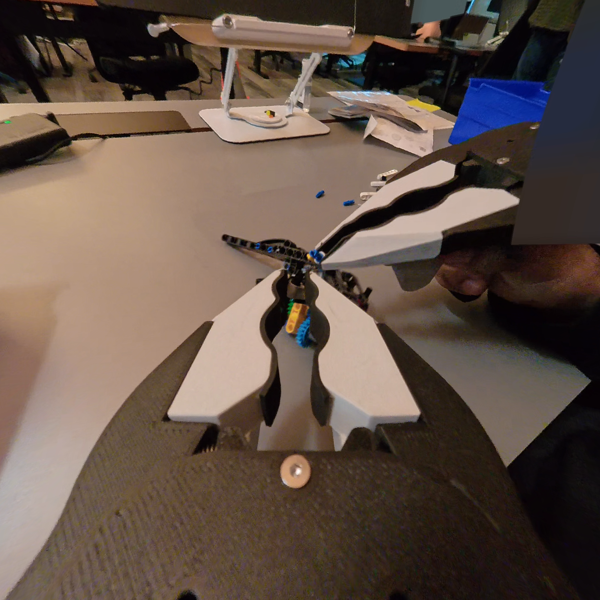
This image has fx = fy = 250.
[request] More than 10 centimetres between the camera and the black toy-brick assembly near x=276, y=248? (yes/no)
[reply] Yes
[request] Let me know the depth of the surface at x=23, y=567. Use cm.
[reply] Approximately 11.5 centimetres.
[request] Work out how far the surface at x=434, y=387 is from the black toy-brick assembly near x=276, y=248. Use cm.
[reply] About 14.3 centimetres apart.
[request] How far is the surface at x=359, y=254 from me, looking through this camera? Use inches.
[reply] Maybe 5.6 inches.
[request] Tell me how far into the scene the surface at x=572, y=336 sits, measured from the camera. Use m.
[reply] Roughly 0.198 metres.
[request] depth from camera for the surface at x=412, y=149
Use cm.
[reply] Depth: 47.4 centimetres.
